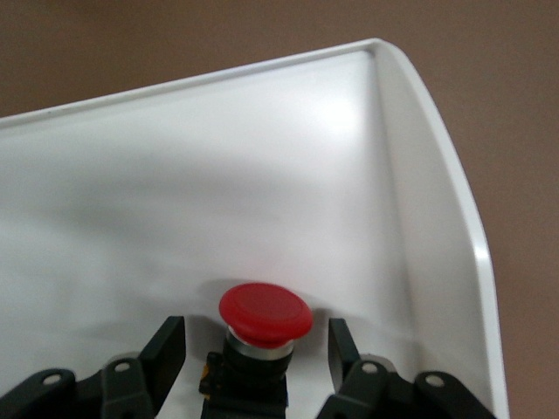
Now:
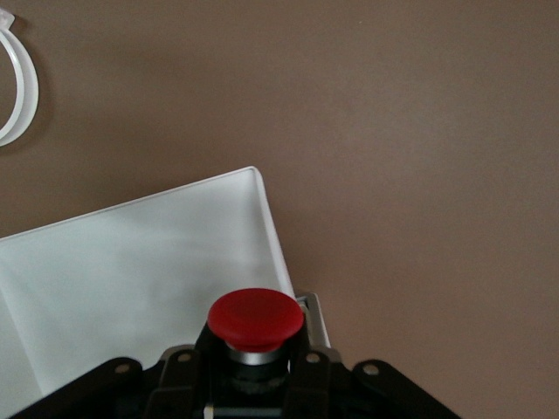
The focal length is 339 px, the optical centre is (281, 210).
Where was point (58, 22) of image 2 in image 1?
out of view
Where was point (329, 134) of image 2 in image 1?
[412, 58]
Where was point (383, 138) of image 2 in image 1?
[485, 70]
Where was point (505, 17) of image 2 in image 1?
out of view
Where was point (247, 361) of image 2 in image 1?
moved
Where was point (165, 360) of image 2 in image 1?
on the gripper
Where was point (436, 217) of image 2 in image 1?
[540, 188]
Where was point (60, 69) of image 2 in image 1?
out of view
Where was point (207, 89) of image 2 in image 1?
out of view
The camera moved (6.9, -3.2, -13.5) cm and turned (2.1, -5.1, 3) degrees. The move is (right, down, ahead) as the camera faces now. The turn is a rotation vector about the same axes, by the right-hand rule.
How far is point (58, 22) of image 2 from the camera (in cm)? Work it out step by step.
Same point in image 1: out of view, so can't triangulate
Depth by eye ≈ 39.8 cm
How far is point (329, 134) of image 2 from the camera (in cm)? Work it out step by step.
Same point in image 1: (412, 58)
Lens distortion: small
Corrected for the turn = (412, 58) rotated by (-2.1, 5.1, -3) degrees = (437, 60)
Parallax in x = 437 - 329 = 108 px
Pixels from centre = 437 - 281 = 156 px
Depth = (focal length * move right - pixels from centre * move ahead) / parallax = (339 * 6.9 - 156 * (-13.5)) / 108 = (2339.1 - (-2106)) / 108 = 4445.1 / 108 = 41.2 cm
